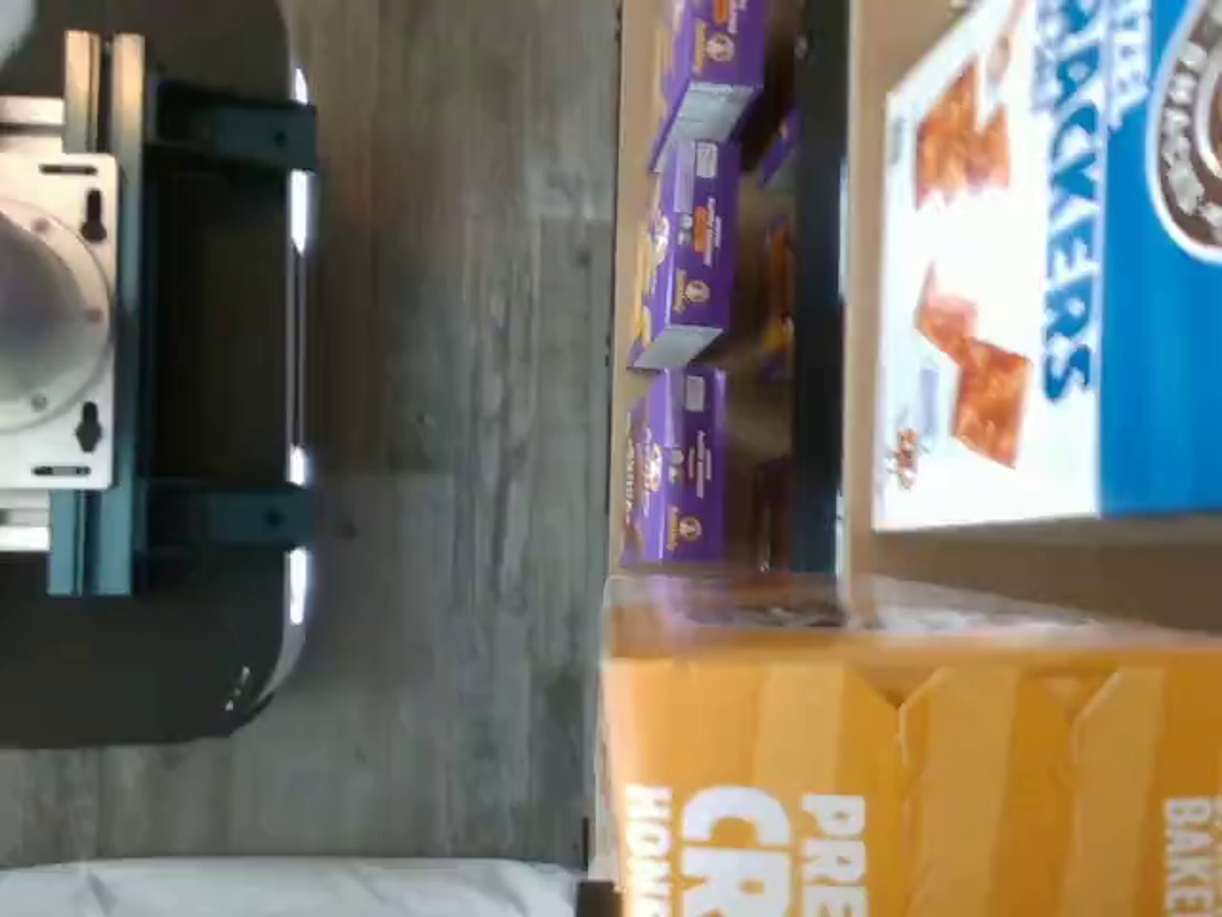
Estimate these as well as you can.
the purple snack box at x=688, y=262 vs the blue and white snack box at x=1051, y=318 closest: the blue and white snack box
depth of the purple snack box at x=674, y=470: 0.821 meters
